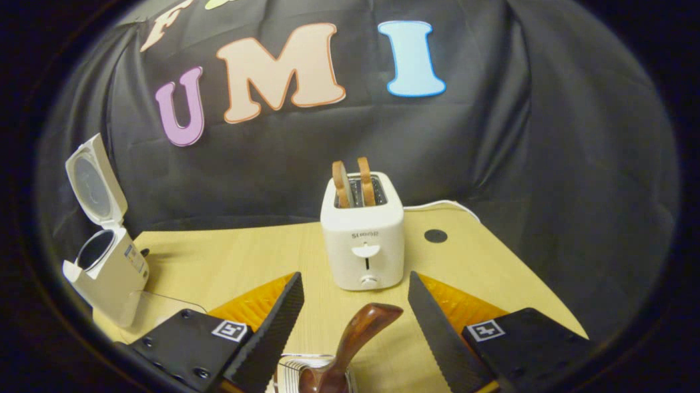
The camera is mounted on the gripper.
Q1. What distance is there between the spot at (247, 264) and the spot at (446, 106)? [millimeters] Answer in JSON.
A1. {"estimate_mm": 709}

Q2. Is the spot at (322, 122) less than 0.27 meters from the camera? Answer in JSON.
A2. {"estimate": false}

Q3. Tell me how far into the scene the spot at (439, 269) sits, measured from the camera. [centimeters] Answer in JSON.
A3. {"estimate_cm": 36.7}

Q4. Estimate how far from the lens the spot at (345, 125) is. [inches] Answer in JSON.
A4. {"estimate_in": 23.4}

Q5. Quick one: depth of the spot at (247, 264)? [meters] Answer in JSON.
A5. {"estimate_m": 0.435}

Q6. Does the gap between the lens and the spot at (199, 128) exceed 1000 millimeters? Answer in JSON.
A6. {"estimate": false}

